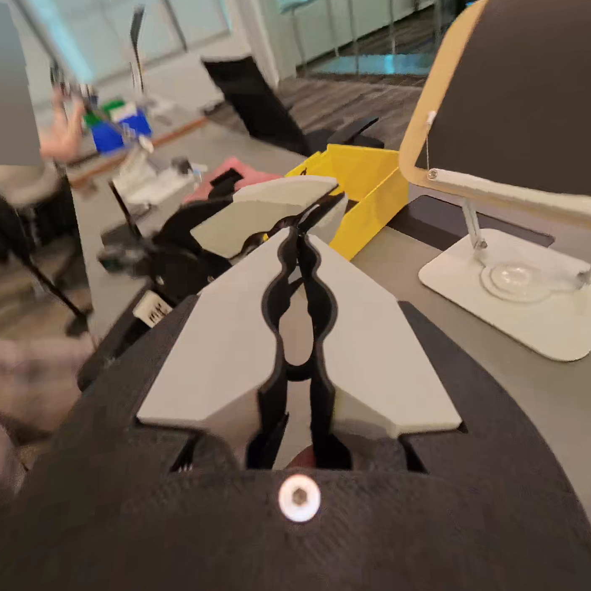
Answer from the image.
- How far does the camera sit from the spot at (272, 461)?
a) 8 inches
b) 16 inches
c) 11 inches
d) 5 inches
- b
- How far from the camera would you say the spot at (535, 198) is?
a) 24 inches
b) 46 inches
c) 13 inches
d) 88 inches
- c
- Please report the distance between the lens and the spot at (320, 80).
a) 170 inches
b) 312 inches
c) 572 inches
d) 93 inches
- a
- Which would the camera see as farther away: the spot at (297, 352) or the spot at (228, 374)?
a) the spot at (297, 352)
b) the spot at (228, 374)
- a
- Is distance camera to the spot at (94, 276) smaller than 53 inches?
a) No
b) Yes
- b
